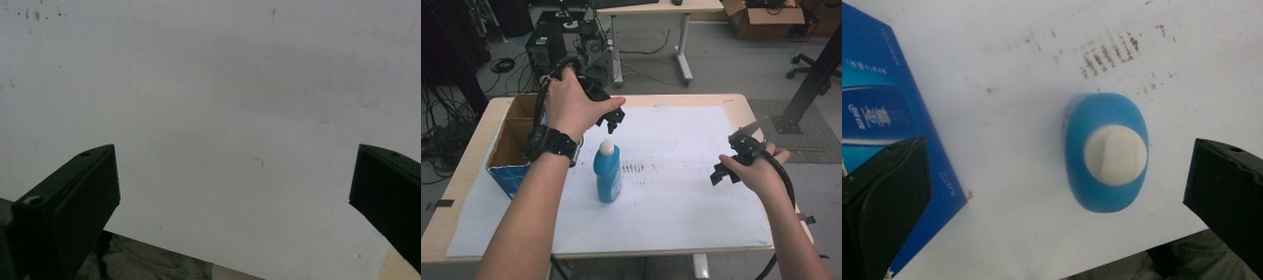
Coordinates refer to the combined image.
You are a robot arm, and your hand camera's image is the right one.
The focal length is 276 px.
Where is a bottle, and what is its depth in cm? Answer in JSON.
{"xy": [1106, 152], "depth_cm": 14.3}
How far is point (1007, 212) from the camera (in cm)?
35.3
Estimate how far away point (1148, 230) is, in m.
0.34
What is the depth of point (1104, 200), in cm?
16.9
